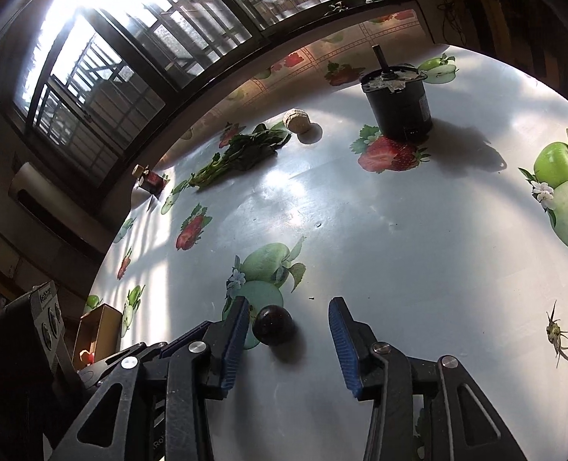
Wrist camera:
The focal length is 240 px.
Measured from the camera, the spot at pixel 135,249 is 42.7 cm away.
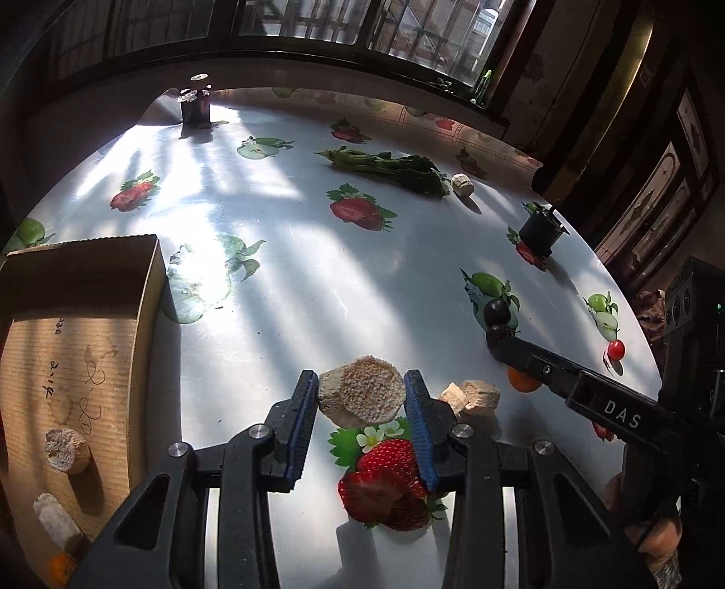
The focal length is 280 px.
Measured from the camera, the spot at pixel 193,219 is 21.7 cm away.
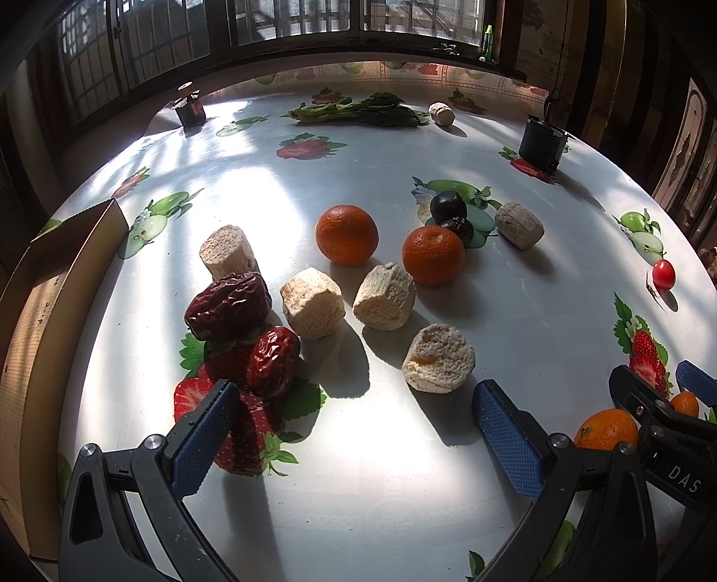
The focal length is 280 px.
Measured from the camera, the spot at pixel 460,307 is 13.7 cm away.
